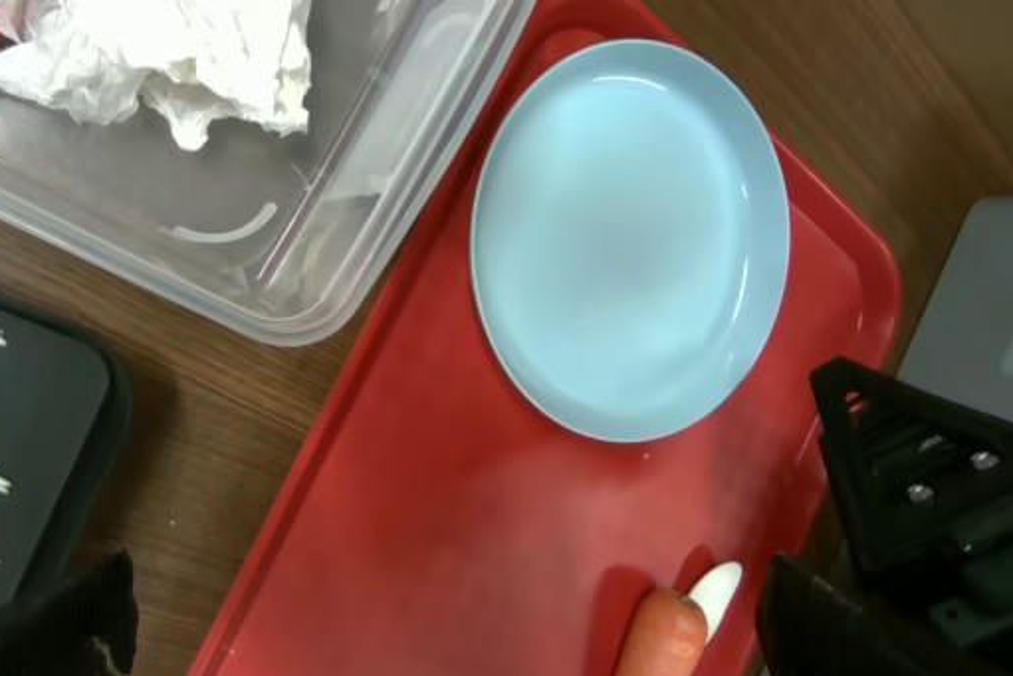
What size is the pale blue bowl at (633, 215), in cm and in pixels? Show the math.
Physical size ≈ 18.7 cm
Edges: (630, 42), (630, 441)
Size in the image = 441 − 42 = 399 px
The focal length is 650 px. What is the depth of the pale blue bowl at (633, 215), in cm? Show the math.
Distance = focal length × physical size ÷ size in the image = 650 × 18.7 ÷ 399 = 30.5 cm
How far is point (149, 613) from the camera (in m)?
0.254
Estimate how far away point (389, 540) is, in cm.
28.9
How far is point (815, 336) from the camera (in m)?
0.383
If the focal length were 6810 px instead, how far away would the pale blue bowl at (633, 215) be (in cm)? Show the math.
Distance = focal length × physical size ÷ size in the image = 6810 × 18.7 ÷ 399 = 319.2 cm
